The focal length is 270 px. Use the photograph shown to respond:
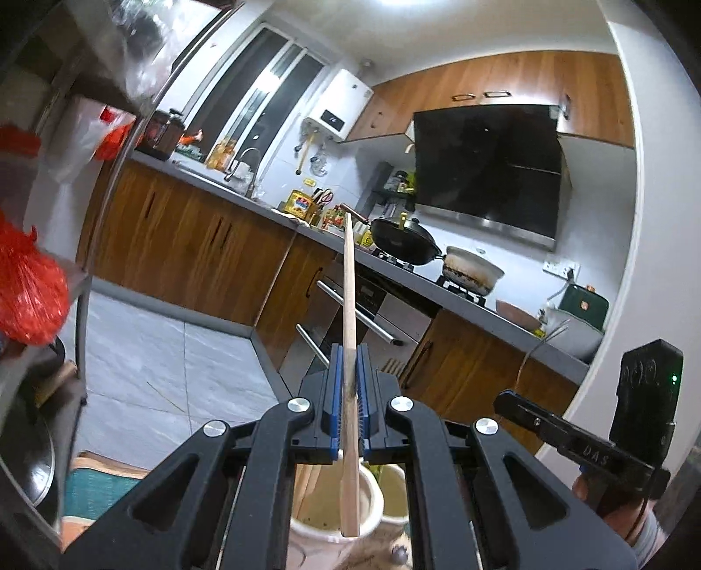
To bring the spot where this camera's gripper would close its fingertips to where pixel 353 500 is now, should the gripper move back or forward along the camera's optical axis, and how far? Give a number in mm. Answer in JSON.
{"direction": "back", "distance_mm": 46}

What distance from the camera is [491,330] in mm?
538

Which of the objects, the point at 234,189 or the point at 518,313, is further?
the point at 234,189

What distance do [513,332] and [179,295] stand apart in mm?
1508

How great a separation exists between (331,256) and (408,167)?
1011mm

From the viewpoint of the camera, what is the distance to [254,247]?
4.700ft

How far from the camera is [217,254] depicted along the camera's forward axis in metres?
1.332

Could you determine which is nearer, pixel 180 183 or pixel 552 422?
pixel 552 422

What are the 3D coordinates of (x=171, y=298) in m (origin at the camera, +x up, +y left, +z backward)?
(-0.060, 0.975, -1.264)

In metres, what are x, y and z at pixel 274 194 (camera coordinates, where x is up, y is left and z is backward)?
(0.702, 0.540, -1.883)

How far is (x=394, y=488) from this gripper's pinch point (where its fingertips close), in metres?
0.182

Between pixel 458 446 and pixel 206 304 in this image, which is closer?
pixel 458 446

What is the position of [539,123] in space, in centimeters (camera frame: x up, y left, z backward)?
(68.3, -80.2, -74.3)

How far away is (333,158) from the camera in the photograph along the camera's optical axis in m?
1.992

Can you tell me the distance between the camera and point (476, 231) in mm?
1279

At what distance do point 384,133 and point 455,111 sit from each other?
0.528 meters

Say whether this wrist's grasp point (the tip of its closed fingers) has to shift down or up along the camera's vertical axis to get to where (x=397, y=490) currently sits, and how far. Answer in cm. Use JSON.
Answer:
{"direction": "down", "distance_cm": 16.0}

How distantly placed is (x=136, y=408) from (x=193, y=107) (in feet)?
6.361

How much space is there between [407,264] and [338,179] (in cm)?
102.5

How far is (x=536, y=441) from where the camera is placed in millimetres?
382

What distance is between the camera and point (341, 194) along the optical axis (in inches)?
75.60

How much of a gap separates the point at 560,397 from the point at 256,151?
2.121 metres

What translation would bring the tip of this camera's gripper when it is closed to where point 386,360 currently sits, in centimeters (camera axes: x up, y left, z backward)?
(-18.1, -11.8, -64.4)

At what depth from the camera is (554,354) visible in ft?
1.337

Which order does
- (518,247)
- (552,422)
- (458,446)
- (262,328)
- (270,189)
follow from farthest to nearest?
(270,189)
(262,328)
(518,247)
(552,422)
(458,446)

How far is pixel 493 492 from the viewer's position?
44mm

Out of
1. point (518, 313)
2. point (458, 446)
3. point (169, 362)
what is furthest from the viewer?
point (169, 362)
